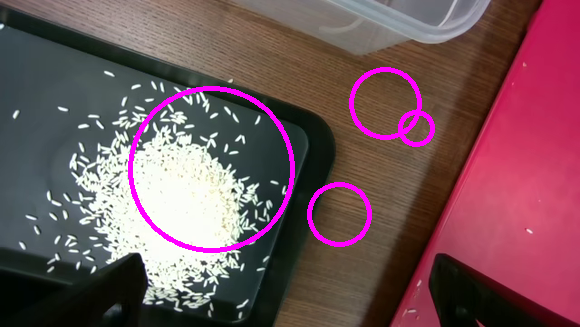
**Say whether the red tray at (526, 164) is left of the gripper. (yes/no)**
No

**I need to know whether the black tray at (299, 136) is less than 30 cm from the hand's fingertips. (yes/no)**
Yes

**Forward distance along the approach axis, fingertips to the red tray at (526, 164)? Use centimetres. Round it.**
Estimated 14 cm.

